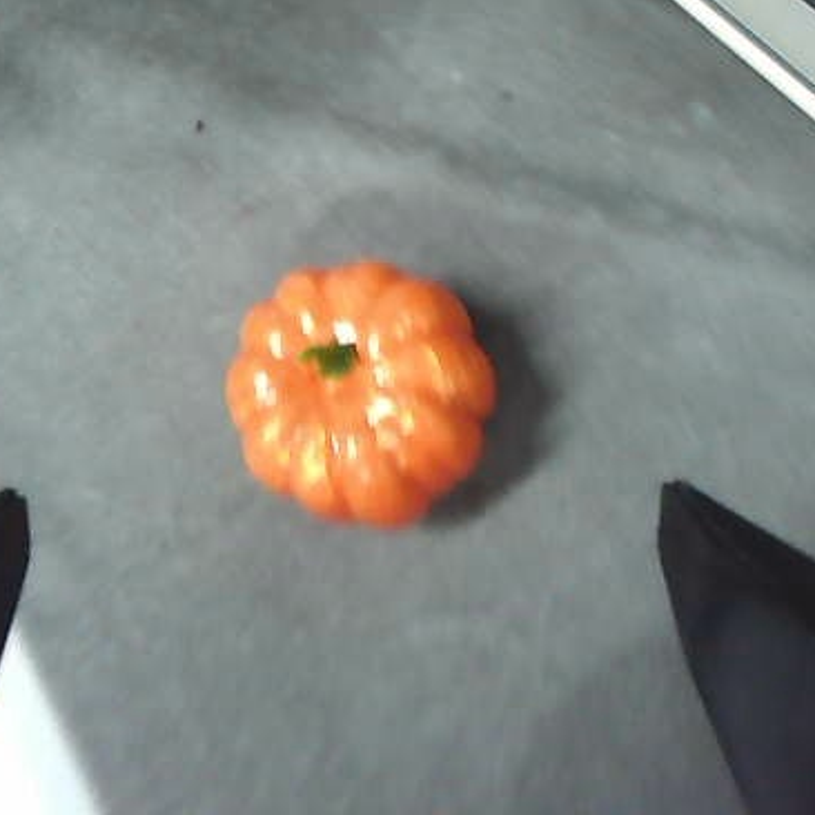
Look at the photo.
> What's the approach distance from the fingertips to the pumpkin at (359, 393), in cm? Number only.
15.7
> how far sideways is the pumpkin at (359, 393) from the tool tip
(Unit: cm) Number only. Use signs: + is left.
-0.4
